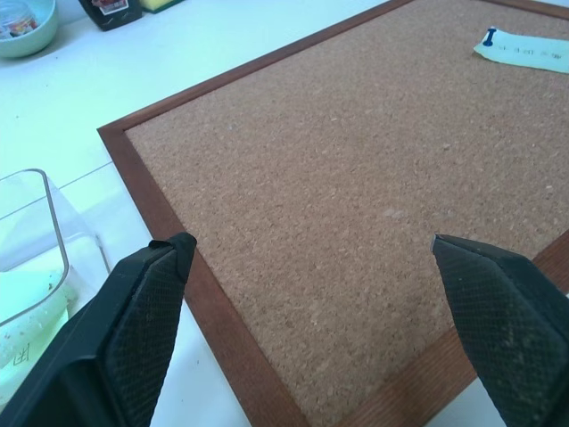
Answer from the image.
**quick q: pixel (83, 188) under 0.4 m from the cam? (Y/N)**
Y

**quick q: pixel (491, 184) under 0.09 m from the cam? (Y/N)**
N

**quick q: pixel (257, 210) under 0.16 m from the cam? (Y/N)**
N

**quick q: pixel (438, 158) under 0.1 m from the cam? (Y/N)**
N

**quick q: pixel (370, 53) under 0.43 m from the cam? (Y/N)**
Y

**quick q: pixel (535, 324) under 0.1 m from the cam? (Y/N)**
Y

